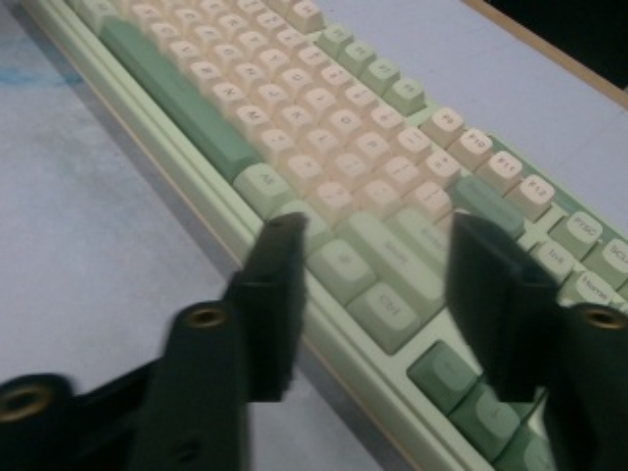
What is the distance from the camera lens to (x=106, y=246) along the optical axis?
17.4 centimetres

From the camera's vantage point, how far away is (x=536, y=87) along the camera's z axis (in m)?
0.348

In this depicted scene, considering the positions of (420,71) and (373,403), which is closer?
(373,403)

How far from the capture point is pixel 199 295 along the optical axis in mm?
169

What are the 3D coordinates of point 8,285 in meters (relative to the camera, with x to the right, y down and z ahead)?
(-0.107, 0.018, 0.157)

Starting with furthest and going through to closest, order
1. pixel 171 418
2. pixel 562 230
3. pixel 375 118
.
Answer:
pixel 375 118 → pixel 562 230 → pixel 171 418

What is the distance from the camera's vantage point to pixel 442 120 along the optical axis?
0.703 ft

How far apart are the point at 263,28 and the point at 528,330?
0.739ft

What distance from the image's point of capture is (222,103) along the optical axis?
0.200 m

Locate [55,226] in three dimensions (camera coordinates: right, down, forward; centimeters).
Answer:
(-10.2, -0.3, 17.5)

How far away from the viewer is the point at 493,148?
225mm

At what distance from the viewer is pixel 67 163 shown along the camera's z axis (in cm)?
19.6

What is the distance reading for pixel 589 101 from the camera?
0.355 m

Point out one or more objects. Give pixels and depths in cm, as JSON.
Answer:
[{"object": "keyboard", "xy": [360, 185], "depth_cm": 18.7}]

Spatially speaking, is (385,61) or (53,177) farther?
(385,61)

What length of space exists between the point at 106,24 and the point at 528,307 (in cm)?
23.6

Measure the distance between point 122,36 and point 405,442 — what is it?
8.75 inches
